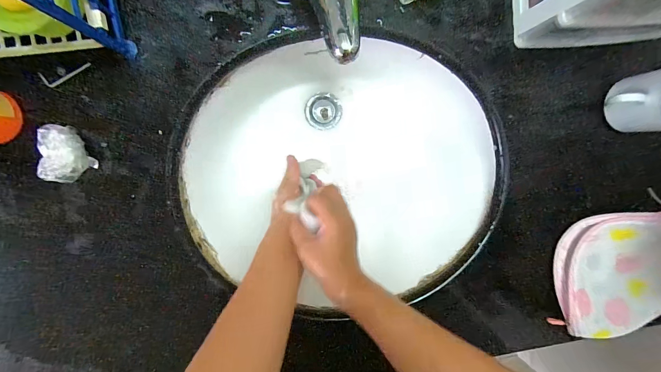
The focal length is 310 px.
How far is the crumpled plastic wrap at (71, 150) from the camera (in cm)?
31.9
